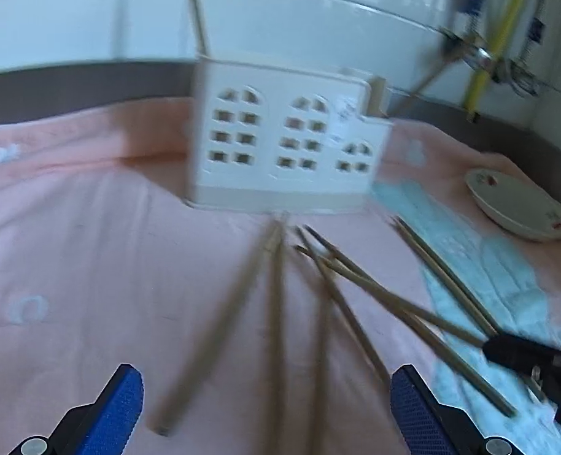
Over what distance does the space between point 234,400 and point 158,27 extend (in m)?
0.40

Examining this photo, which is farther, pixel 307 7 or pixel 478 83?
pixel 478 83

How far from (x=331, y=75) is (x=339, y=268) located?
0.17 m

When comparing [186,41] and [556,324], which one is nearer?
[556,324]

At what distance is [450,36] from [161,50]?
0.41 metres

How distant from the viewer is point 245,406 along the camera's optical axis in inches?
7.52

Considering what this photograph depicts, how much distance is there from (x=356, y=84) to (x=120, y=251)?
24.5 cm

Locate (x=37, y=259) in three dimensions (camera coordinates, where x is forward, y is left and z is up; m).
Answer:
(0.249, 0.188, -0.020)

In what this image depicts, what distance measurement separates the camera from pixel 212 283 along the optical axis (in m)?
0.27

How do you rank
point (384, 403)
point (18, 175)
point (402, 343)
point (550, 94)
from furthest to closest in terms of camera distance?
point (550, 94)
point (18, 175)
point (402, 343)
point (384, 403)

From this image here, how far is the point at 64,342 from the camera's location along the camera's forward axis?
7.76 inches

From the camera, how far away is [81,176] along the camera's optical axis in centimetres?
36.2

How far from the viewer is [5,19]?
303 mm

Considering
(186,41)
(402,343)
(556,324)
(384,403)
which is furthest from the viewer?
(186,41)

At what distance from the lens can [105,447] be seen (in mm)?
75

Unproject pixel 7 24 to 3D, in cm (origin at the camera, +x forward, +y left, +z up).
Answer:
(30.7, 31.0, 25.0)

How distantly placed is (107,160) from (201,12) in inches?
8.00

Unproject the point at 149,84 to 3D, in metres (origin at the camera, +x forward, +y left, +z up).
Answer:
(0.394, 0.147, 0.168)

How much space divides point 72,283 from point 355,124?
0.908 ft

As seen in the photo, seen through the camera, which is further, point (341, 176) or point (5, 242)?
point (341, 176)

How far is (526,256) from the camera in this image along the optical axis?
1.343 feet

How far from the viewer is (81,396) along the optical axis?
0.17 meters

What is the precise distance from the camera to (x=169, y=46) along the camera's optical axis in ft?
1.31
